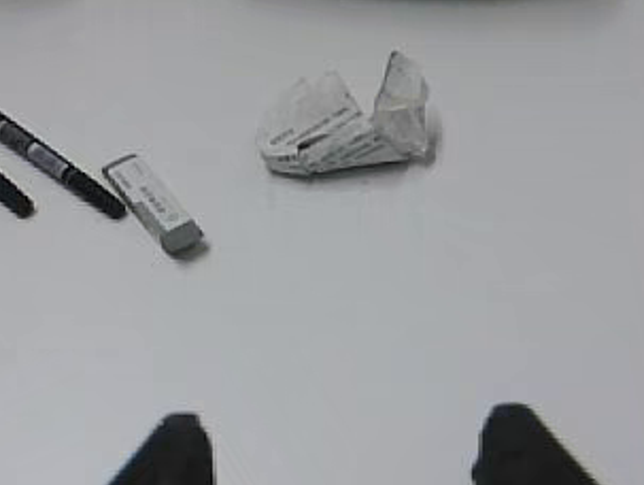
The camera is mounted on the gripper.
> The waste paper at pixel 347,124 vs point 564,392: is the first one farther from the camera?
1: No
2: Yes
2
> what depth is point 111,73 at
1: 93.1 centimetres
2: 24.4 centimetres
3: 47.7 centimetres
4: 12.5 centimetres
3
> I'd like the distance from the camera to point 96,24.
1: 27.7 centimetres
2: 49.7 centimetres
2
> What depth does the camera see point 249,381 at?
1: 37.6 centimetres
2: 13.9 centimetres
3: 8.5 centimetres
4: 22.9 centimetres
1
> For this image, determine the depth of point 154,52.
1: 48.6 centimetres
2: 22.2 centimetres
1
> What is the depth value of point 171,256?
1: 9.5 centimetres
2: 19.8 centimetres
3: 41.2 centimetres
3
> Depth of point 396,184 from the viewer?
1: 43.5 centimetres
2: 88.3 centimetres
3: 21.4 centimetres
4: 10.5 centimetres
1
> Any idea how far the waste paper at pixel 347,124 is from point 111,73?
1: 24.4 centimetres
2: 11.7 centimetres
2
